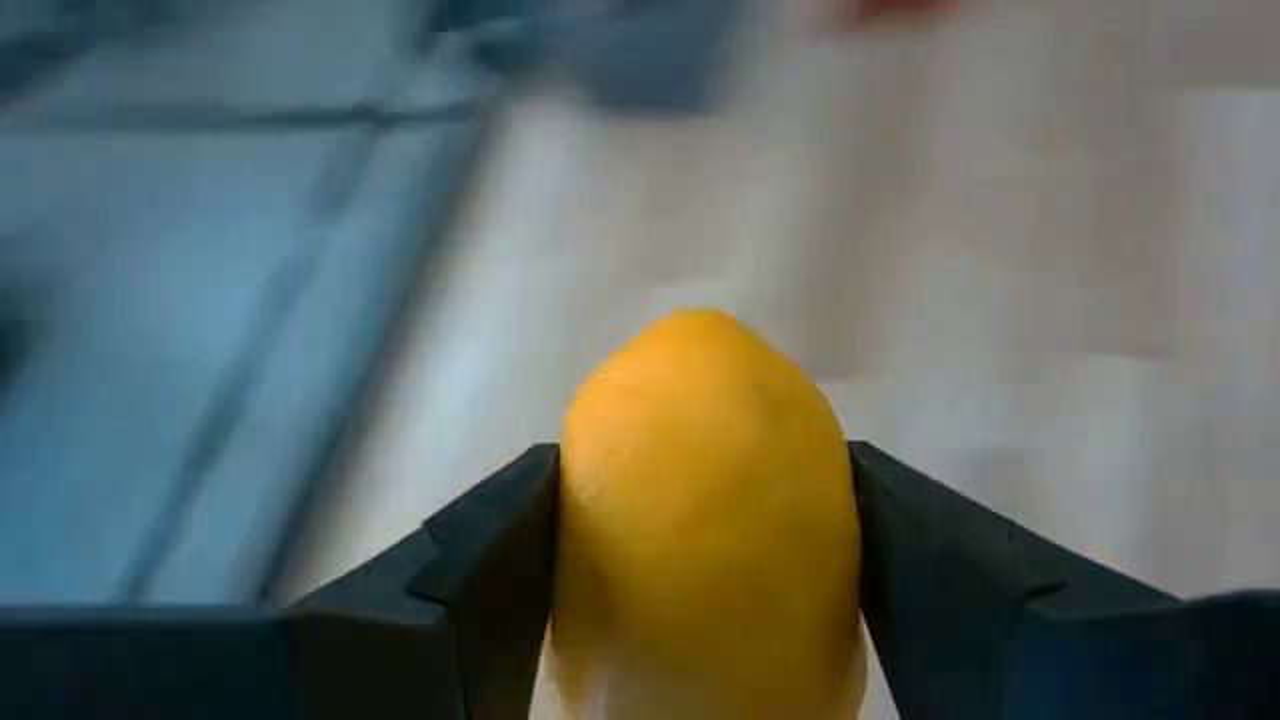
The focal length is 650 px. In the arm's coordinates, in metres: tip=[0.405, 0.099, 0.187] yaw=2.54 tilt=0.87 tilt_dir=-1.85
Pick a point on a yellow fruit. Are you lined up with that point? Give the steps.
Yellow fruit: pixel (705, 617)
Spot straight below the gripper: (703, 478)
Error right in the picture ~ 0.005 m
Error up in the picture ~ -0.025 m
Picture right, in the arm's axes = (cos(yaw), sin(yaw)) = (cos(2.54), sin(2.54)) = (-0.824, 0.566)
Picture up, in the arm's axes = (-sin(yaw), cos(yaw)) = (-0.566, -0.824)
Move = error right * picture right + error up * picture up = 0.005 * (-0.824, 0.566) + (-0.025) * (-0.566, -0.824) = (0.010, 0.023) m
Goal = tip + move = (0.405, 0.099) + (0.010, 0.023) = (0.415, 0.122) m
Distance to move = sqrt(0.010**2 + 0.023**2) = 0.025 m
Lined up (within 0.02 m)? 0.025 >= 0.02, so no
